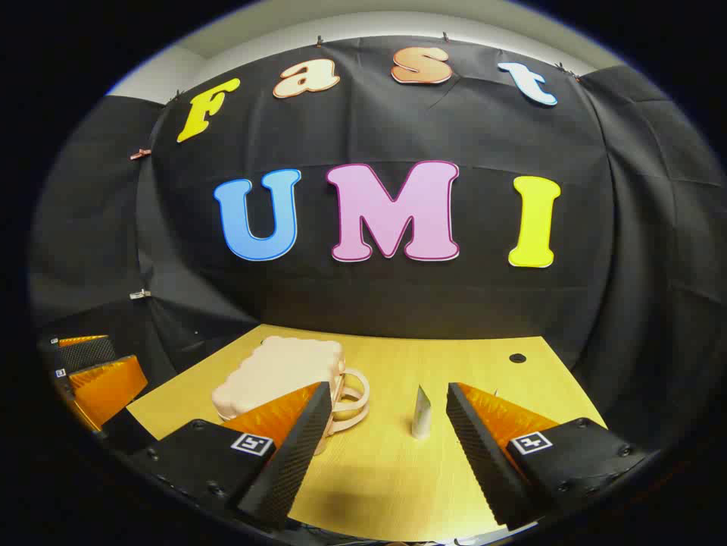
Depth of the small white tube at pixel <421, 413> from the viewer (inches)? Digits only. 13.5
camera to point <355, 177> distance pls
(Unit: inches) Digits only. 23.7
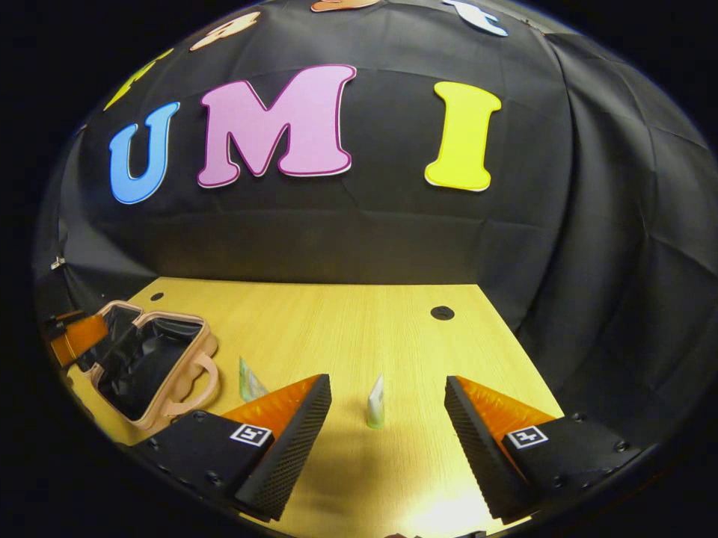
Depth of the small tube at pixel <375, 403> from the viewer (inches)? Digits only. 9.0
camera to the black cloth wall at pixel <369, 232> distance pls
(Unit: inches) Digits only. 20.7
